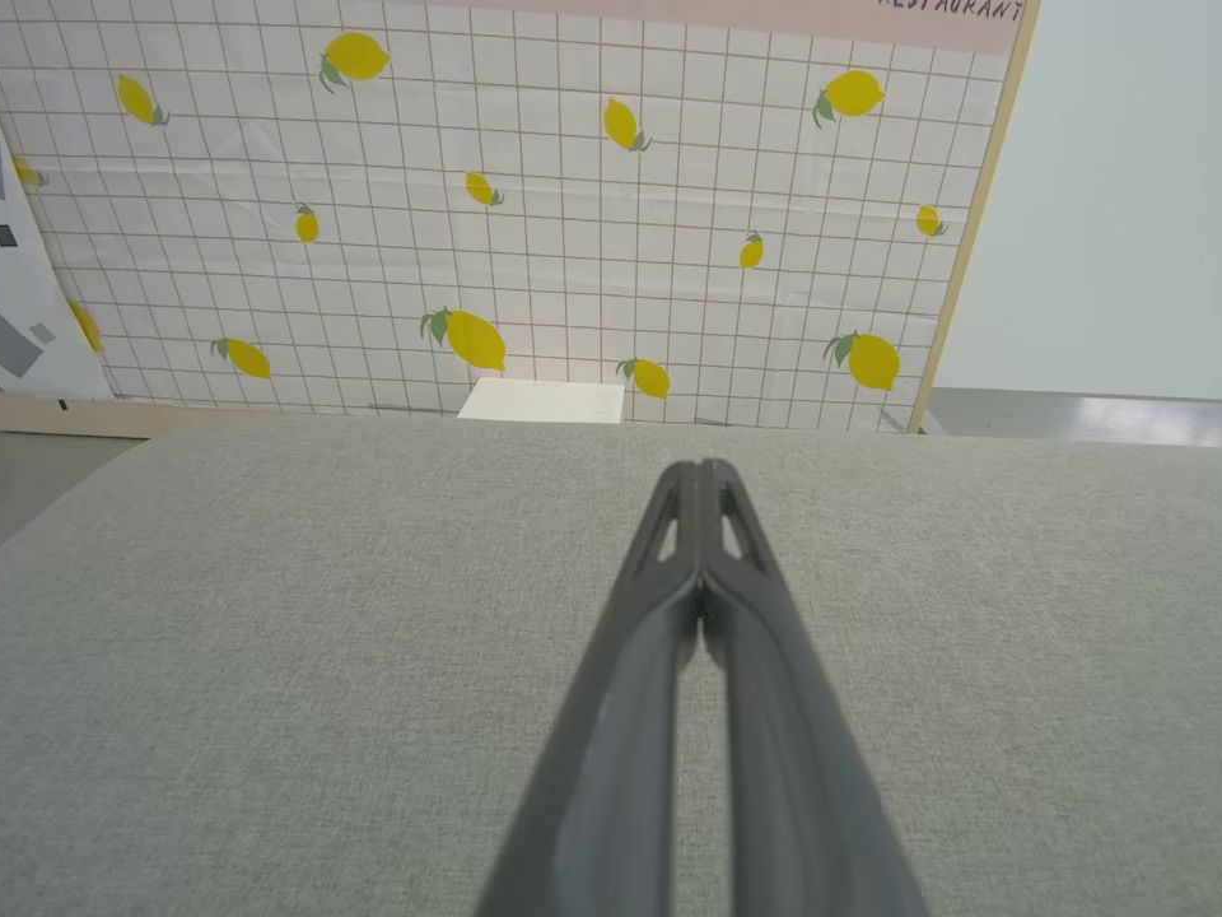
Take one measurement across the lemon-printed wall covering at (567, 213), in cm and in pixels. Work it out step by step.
Real span: about 119.9 cm
Edges: (28, 196), (962, 226)
Span in pixels = sqrt((962 - 28)^2 + (226 - 196)^2) = 934 px
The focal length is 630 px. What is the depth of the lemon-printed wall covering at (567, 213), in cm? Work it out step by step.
Depth = focal length * real span / span in pixels = 630 * 119.9 / 934 = 80.9 cm
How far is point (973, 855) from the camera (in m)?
0.194
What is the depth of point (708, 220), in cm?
80.2
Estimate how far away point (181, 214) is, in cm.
78.3
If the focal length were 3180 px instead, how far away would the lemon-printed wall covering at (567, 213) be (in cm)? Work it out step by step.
Depth = focal length * real span / span in pixels = 3180 * 119.9 / 934 = 408.2 cm
